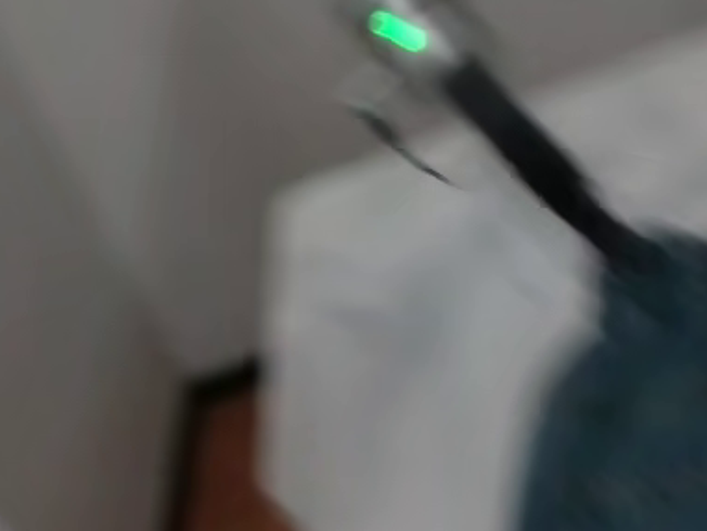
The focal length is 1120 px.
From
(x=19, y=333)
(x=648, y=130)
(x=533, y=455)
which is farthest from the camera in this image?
(x=19, y=333)

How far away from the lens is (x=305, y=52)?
1702mm

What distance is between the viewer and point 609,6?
4.300 ft

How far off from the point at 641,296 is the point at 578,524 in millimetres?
140

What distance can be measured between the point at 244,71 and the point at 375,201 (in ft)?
3.09

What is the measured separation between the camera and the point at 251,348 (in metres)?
2.05

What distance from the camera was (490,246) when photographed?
0.72m

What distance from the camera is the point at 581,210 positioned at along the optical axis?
58.6 cm

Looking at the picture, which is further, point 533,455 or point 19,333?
point 19,333

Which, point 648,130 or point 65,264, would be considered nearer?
point 648,130

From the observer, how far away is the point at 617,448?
1.635 feet

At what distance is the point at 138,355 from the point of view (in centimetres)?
192.8

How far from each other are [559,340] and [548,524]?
0.14 metres

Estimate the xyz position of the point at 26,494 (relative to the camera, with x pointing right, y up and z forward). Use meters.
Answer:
(-0.413, -0.289, 1.456)

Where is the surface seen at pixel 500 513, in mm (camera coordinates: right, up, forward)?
(65, -110, 507)

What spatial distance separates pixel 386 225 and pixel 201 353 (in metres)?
1.32

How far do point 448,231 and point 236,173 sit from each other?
3.714ft

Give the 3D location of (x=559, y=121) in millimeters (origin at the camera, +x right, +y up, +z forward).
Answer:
(155, 109, 841)

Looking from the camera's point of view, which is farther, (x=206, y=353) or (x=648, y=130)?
(x=206, y=353)

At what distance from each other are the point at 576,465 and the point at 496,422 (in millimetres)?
68

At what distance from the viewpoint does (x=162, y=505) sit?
1.83 metres

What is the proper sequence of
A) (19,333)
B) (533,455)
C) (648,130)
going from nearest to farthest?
(533,455)
(648,130)
(19,333)

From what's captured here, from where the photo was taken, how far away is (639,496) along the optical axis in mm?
470
